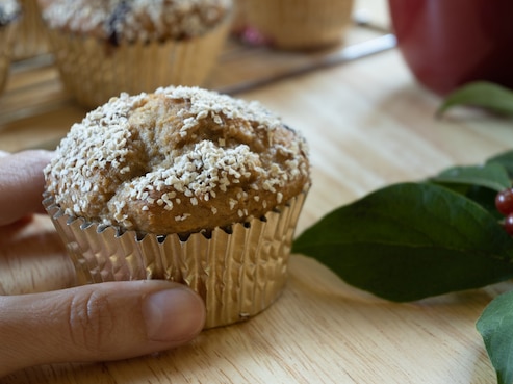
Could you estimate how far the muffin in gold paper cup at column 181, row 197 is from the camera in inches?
12.4 inches.
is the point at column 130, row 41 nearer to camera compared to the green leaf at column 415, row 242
No.
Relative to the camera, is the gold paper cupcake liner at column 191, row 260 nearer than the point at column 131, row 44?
Yes.
